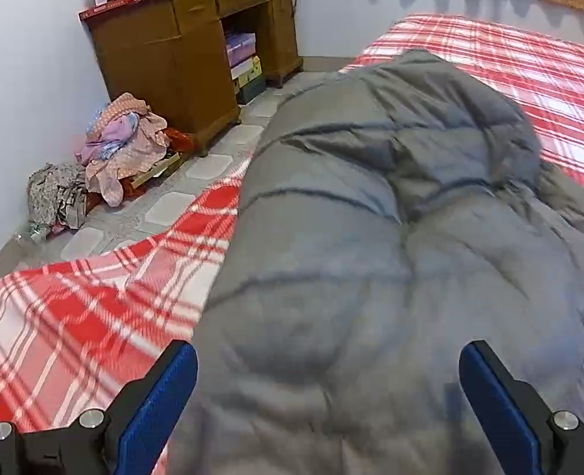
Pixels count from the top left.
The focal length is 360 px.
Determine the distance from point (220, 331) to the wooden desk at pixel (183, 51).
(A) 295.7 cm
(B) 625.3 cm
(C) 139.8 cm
(C) 139.8 cm
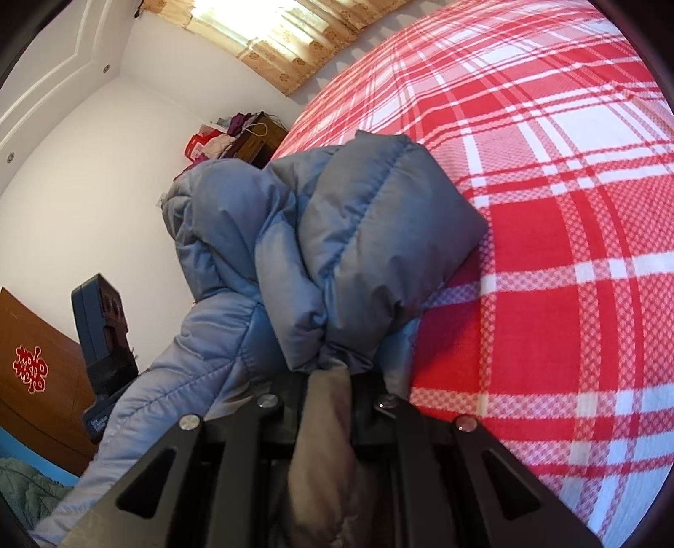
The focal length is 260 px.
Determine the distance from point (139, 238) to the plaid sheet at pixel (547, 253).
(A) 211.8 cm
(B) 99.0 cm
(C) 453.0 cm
(A) 211.8 cm
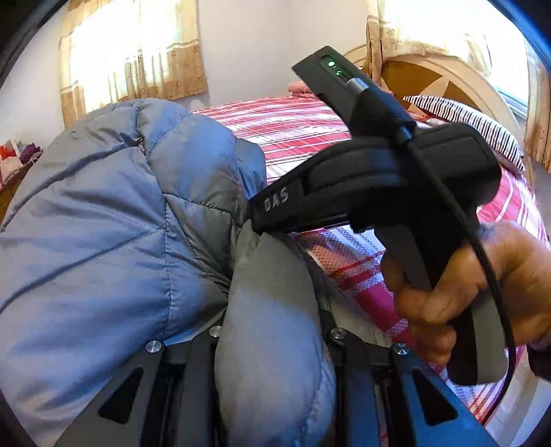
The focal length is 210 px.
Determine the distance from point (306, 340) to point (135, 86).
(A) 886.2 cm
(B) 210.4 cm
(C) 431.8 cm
(B) 210.4 cm
